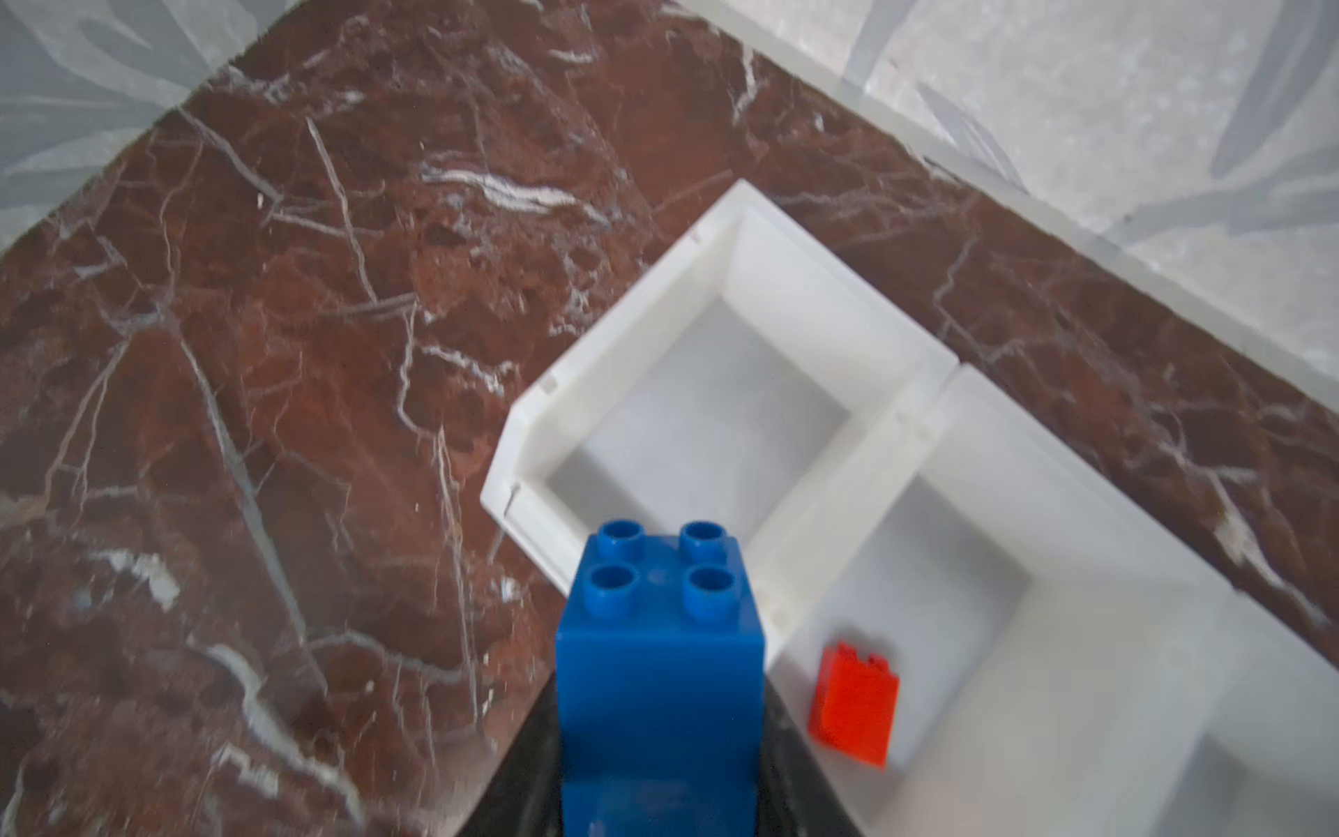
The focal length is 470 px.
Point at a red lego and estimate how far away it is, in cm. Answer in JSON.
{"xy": [858, 687], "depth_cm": 22.0}
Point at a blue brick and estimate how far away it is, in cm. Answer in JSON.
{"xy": [657, 629], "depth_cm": 7.1}
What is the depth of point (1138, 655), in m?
0.18
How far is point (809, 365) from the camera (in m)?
0.26
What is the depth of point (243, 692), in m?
0.23
